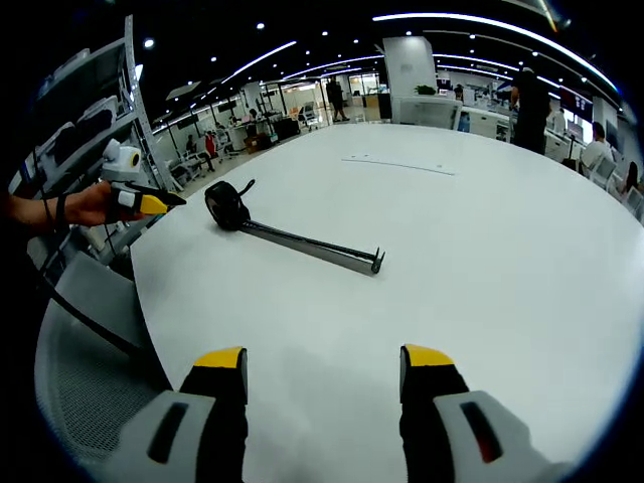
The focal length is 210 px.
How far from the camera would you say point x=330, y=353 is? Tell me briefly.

Point x=330, y=353 sits about 17.6 centimeters away.

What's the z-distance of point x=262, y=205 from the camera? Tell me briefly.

I'd estimate 41.9 centimeters.

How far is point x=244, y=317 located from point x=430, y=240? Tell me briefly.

~24.9 centimeters

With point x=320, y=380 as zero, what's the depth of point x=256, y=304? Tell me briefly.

About 7.5 centimeters further away.

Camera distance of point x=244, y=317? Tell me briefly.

Somewhere near 22.0 centimeters.

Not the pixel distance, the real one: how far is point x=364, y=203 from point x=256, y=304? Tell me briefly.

I get 23.6 centimeters.

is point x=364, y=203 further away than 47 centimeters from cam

no

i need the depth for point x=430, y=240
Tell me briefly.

25.7 centimeters, roughly.

